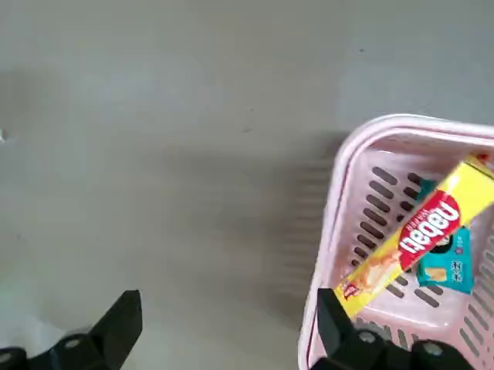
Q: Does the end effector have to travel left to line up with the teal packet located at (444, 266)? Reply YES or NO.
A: NO.
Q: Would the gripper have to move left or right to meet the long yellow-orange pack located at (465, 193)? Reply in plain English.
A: Relative to the end effector, the long yellow-orange pack located at (465, 193) falls on the right.
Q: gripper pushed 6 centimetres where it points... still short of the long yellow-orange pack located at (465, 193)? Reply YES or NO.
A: YES.
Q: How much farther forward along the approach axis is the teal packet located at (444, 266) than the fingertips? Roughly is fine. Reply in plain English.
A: Only counting the approach direction, the teal packet located at (444, 266) is forward of the fingertip plane by 0.18 metres.
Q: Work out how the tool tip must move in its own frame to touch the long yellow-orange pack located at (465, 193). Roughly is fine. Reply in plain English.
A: In the gripper's own frame, the offset from the fingertips to the long yellow-orange pack located at (465, 193) is 0.18 metres to the right, 0.04 metres up and 0.09 metres forward.
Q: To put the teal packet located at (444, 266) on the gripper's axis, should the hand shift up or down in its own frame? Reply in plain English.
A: To aim directly at the teal packet located at (444, 266), the end effector must shift, in its own frame, down.
